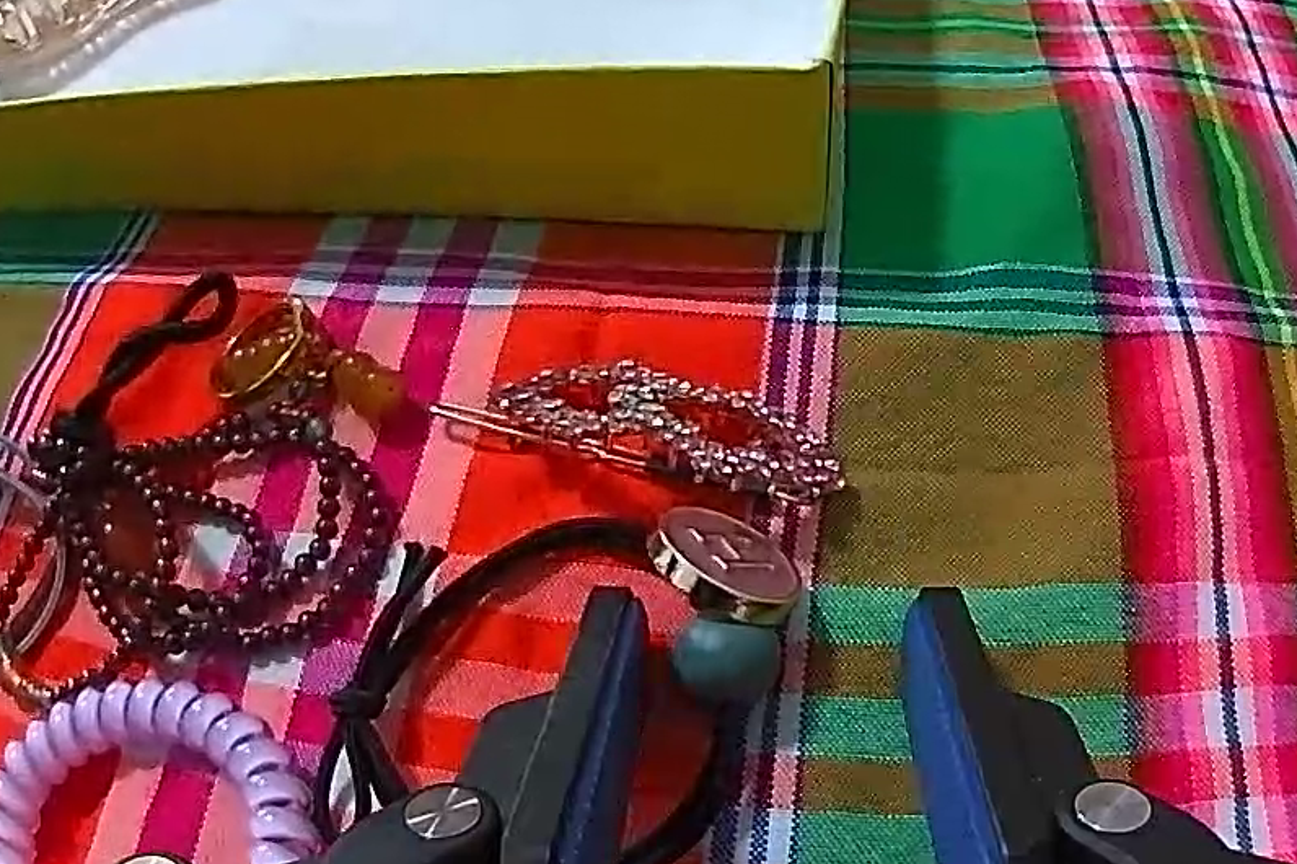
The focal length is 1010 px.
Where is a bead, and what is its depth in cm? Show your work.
Pixel: (724, 661)
Edge pixels: (672, 654), (780, 672)
Apparent size = √((780 − 672)² + (672 − 654)²) = 109 px
Actual size ≈ 1.3 cm
Depth = focal length × actual size / apparent size = 1010 × 1.3 / 109 = 12.0 cm
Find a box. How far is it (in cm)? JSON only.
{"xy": [398, 43], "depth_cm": 20.7}
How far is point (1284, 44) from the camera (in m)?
0.206
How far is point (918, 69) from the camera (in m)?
0.200
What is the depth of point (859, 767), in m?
0.116
